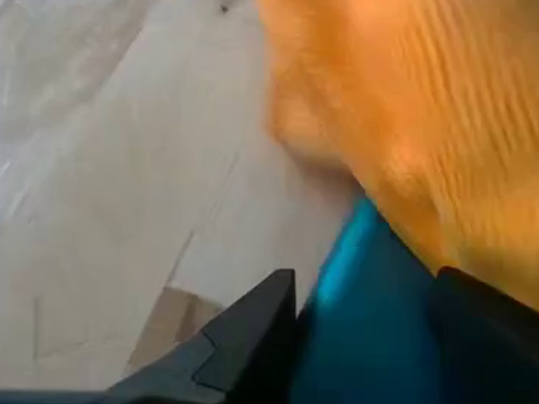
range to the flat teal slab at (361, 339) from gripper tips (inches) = 0.6
